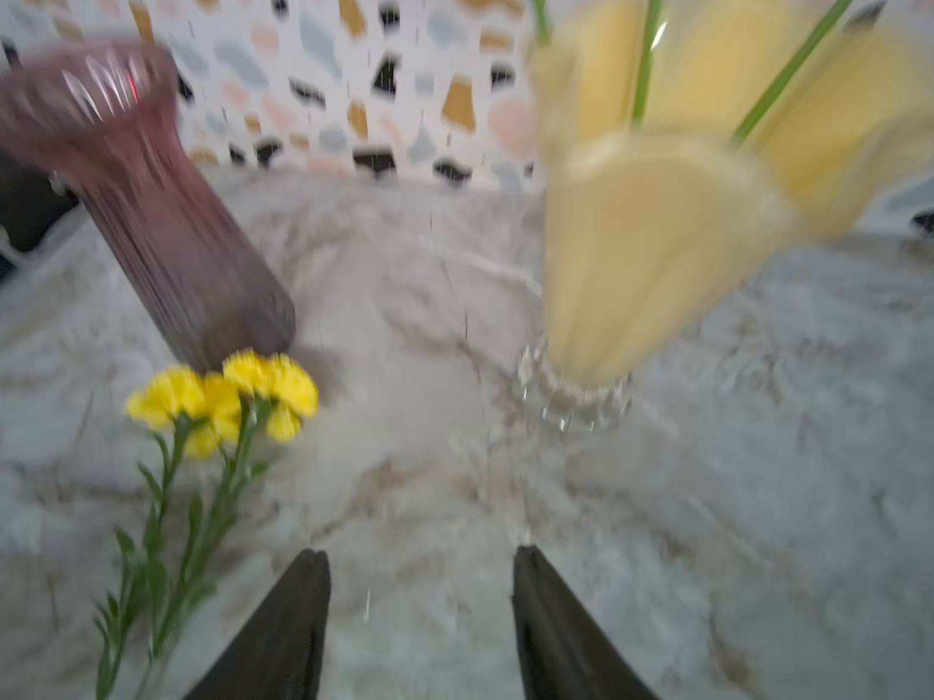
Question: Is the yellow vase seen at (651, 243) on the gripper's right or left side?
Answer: right

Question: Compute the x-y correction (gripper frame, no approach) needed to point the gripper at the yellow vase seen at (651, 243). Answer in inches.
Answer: right 3.5, up 1.9

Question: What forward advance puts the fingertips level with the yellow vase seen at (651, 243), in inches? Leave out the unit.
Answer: 3.7

